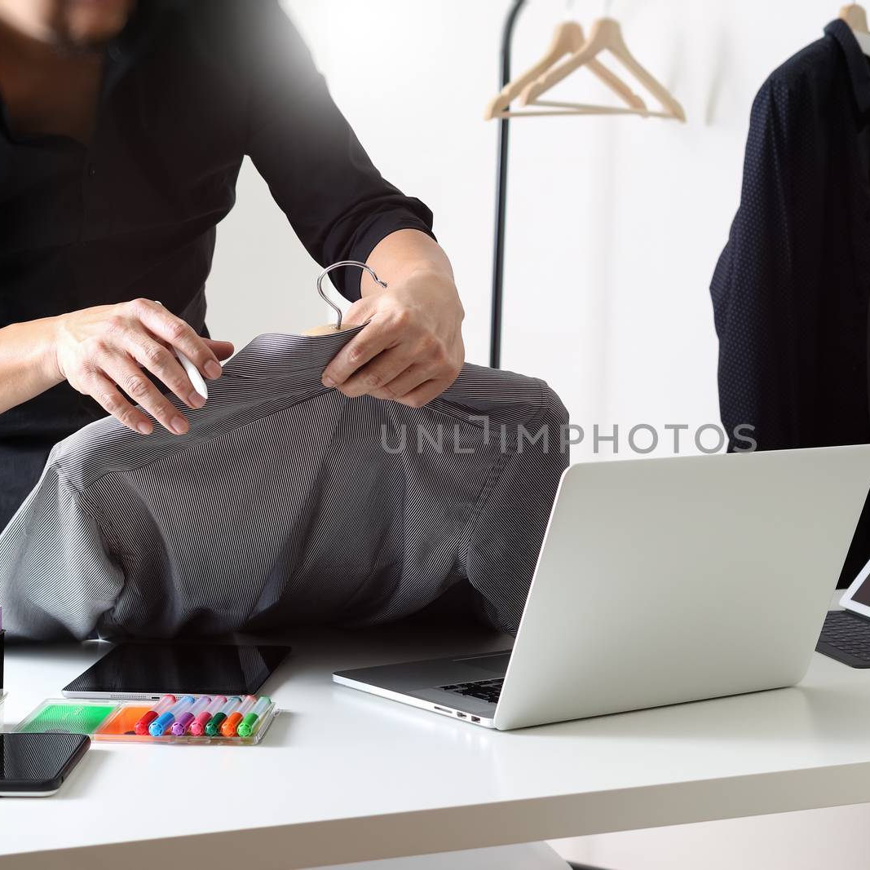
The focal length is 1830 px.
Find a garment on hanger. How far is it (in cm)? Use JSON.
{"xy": [284, 506], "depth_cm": 162.5}
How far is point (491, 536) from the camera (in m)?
1.708
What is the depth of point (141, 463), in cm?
156.6
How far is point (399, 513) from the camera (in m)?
1.682
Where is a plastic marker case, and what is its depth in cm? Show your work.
Pixel: (155, 720)
Endpoints: (22, 720), (276, 717)
Span in pixels = sqrt((276 - 22)^2 + (720 - 717)^2) = 254 px
Physical span ≈ 20.4 cm
Distance = focal length * physical span / span in pixels = 1830 * 20.4 / 254 = 147.0 cm
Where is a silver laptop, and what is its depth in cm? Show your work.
Pixel: (660, 589)
Endpoints: (343, 684), (867, 488)
Span in pixels = sqrt((867 - 343)^2 + (684 - 488)^2) = 559 px
Physical span ≈ 47.3 cm
Distance = focal length * physical span / span in pixels = 1830 * 47.3 / 559 = 154.8 cm
